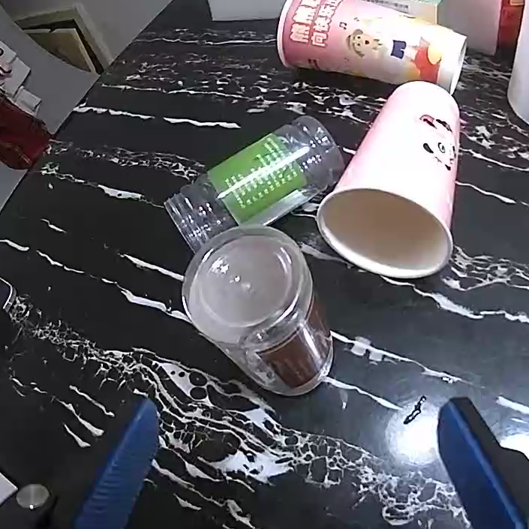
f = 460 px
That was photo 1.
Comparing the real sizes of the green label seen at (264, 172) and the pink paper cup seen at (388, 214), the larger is the pink paper cup.
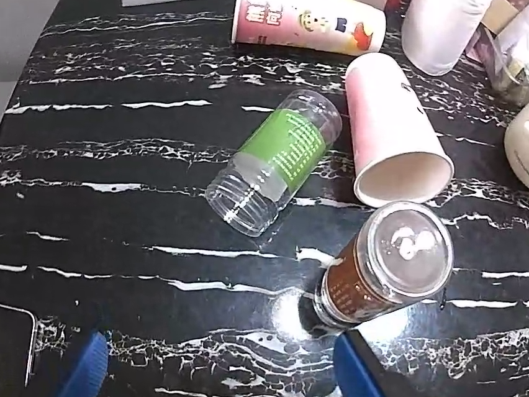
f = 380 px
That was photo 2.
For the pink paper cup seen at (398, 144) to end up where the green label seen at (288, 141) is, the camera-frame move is 82 mm to the left, 4 mm up and 29 mm forward.
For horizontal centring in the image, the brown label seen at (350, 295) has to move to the left.
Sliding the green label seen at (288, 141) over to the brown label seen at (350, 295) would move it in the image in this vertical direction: down.
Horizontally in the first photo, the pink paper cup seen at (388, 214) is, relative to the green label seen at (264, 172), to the right.
